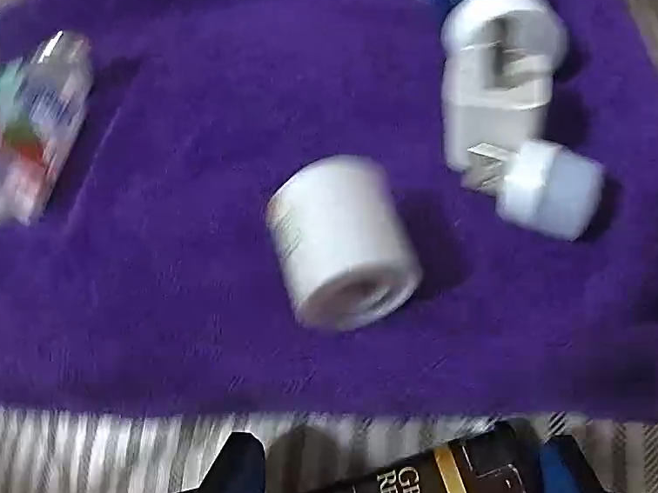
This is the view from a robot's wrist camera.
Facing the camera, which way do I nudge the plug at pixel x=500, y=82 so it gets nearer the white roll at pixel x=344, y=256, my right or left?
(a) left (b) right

b

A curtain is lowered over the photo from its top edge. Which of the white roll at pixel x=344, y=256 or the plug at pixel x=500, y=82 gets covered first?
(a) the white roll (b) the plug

b

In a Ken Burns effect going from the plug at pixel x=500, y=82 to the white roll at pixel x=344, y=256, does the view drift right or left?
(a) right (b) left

b

